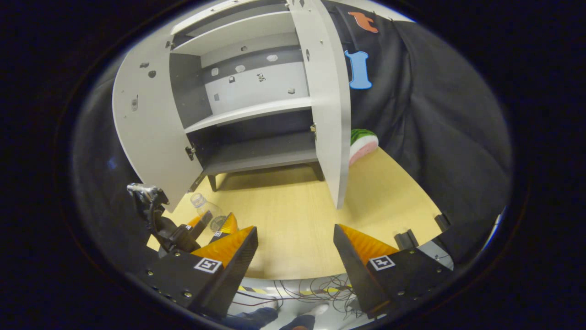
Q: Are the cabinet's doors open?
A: Yes, both of the cabinet's doors are swung open.
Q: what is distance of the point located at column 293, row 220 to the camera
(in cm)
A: Roughly 43.1cm from the viewpoint.
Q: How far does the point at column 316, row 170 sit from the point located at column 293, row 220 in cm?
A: I get 24.8cm.
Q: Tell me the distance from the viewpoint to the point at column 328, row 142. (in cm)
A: Close to 27.7cm.
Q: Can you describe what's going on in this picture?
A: A fisheye view looks past two gripper fingers with orange pads toward a white and grey cabinet standing on a light wood surface. Dark fabric hangs behind it with an orange and a blue shape on it, and a pink and green item sits partly hidden to the right. Cables and what look like someone's feet can be seen at the bottom.
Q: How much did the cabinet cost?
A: I can't tell what the cabinet cost, since no price is visible in the photo.
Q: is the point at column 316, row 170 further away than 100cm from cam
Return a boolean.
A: False
